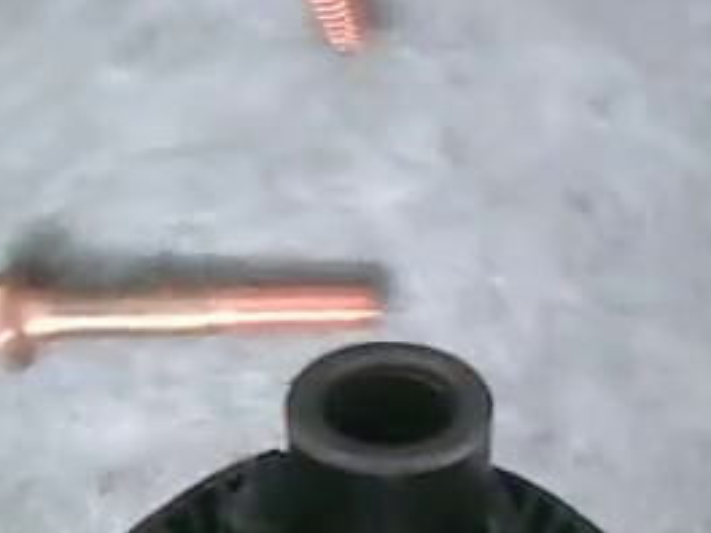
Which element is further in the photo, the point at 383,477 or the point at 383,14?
the point at 383,14

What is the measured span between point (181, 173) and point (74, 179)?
2.0 cm

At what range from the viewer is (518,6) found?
0.214 metres

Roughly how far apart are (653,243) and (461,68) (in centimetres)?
4.9

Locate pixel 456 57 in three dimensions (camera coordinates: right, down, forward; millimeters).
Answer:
(18, -37, 218)

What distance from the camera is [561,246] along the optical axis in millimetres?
227

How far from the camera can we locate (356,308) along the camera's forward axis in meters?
0.227

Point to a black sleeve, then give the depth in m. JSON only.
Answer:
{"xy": [383, 421], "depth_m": 0.110}

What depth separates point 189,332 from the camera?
0.233 meters

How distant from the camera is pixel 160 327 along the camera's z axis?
23.2 cm

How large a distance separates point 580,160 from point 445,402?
0.124 m

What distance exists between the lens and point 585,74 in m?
0.216

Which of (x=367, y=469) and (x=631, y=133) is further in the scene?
(x=631, y=133)

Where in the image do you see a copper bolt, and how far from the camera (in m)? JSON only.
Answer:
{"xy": [176, 308], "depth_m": 0.230}

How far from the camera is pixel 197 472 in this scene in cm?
25.1

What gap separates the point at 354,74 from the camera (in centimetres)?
22.1

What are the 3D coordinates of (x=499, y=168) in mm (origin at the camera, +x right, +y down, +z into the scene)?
(27, -18, 224)

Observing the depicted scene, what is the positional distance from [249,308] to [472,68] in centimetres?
6.0
